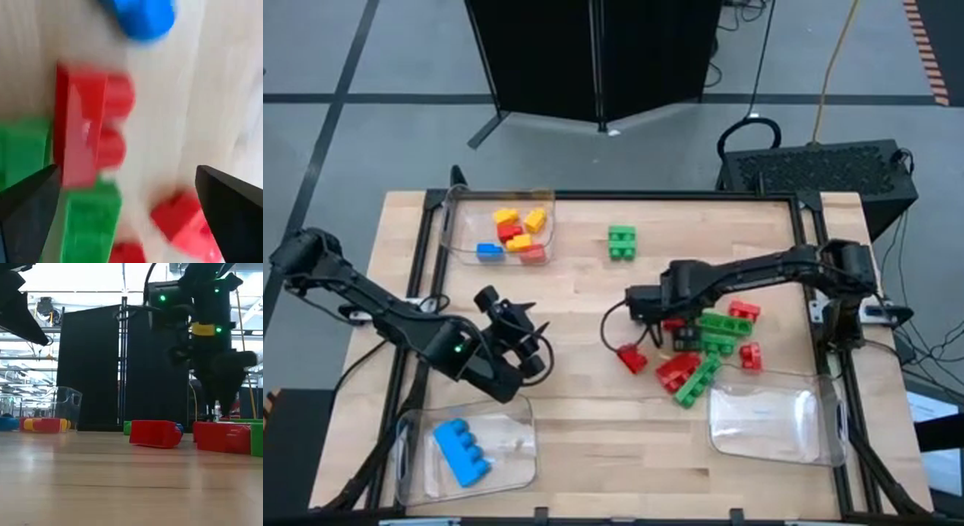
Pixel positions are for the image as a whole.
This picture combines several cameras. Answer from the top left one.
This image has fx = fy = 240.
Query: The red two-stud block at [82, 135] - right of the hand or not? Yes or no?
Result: no
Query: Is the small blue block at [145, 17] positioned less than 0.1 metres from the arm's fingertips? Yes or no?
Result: yes
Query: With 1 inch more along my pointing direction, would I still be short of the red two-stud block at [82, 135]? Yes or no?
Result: no
